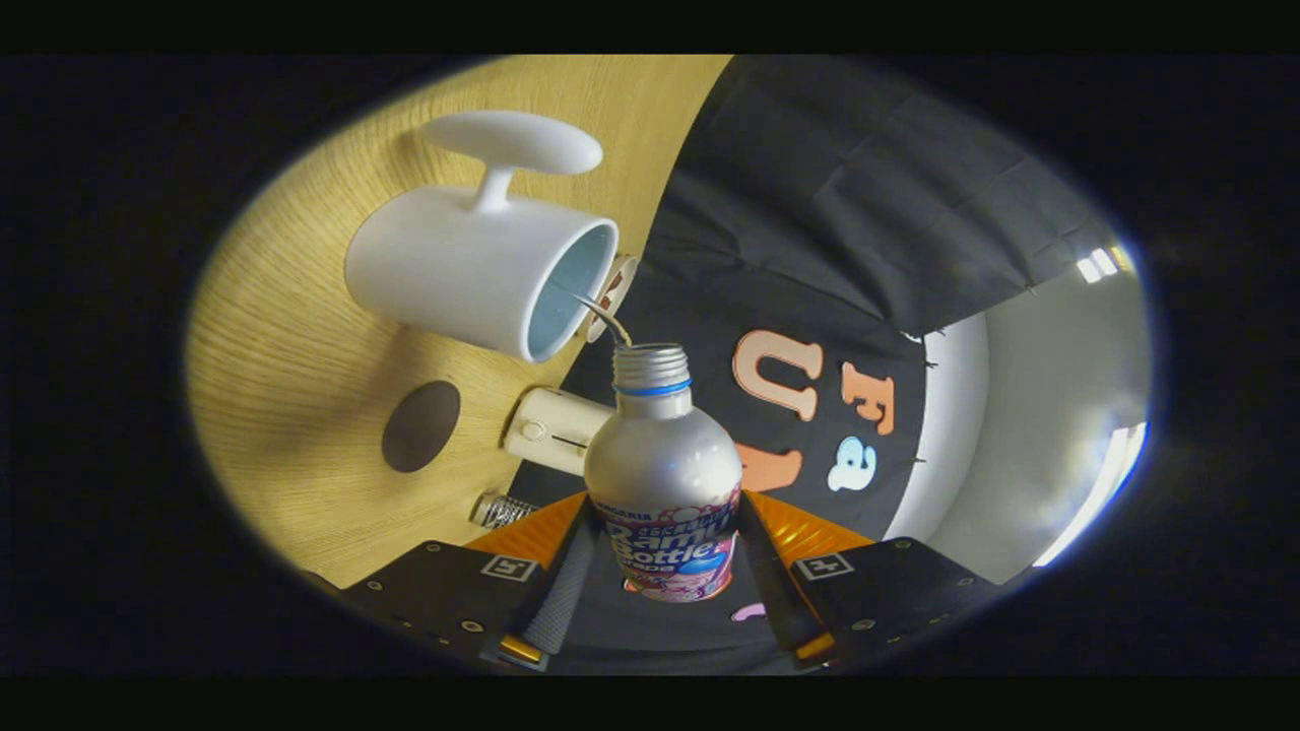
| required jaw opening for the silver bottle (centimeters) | 5.9 |
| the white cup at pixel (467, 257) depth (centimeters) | 8.9 |
